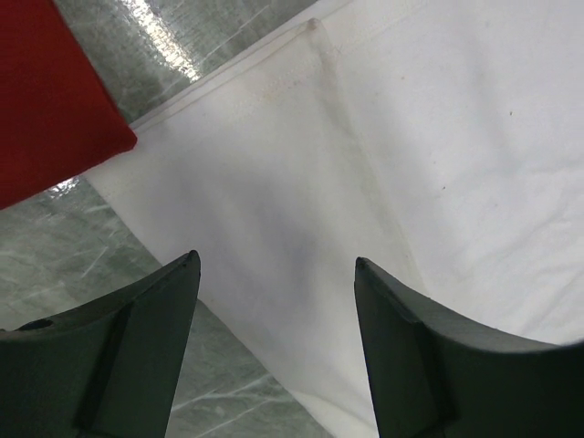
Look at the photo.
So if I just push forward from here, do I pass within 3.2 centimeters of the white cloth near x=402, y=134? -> no
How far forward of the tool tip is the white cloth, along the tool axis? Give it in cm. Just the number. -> 9.1
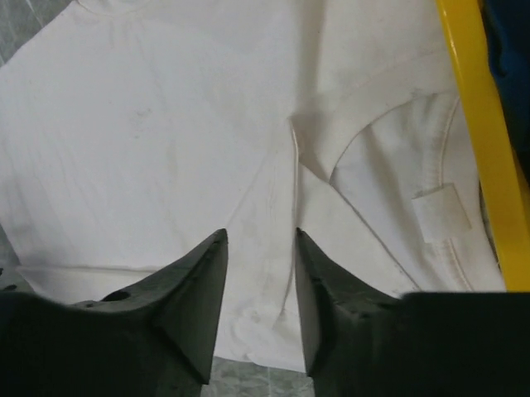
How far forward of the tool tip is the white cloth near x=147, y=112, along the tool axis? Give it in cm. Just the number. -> 15.6
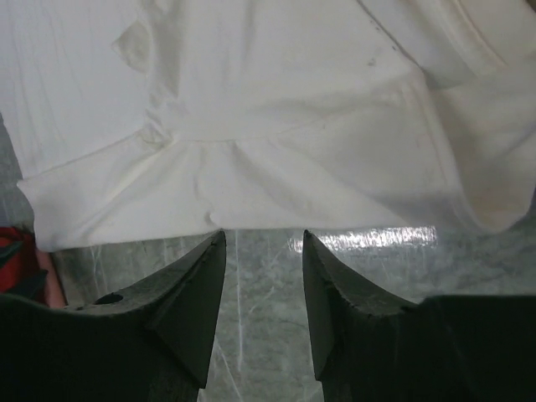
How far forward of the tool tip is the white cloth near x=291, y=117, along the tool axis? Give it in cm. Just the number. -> 10.2
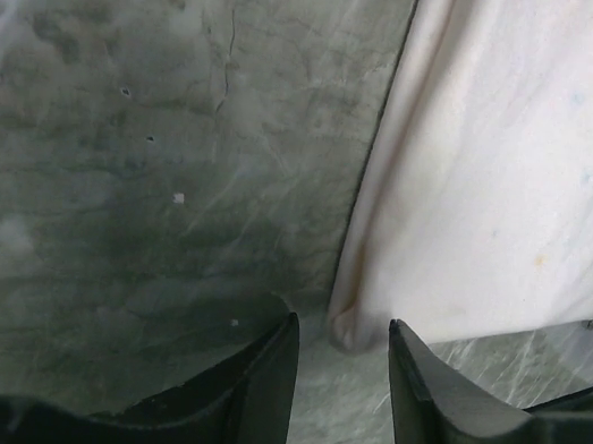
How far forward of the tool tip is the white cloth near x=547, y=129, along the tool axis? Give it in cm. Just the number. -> 6.6
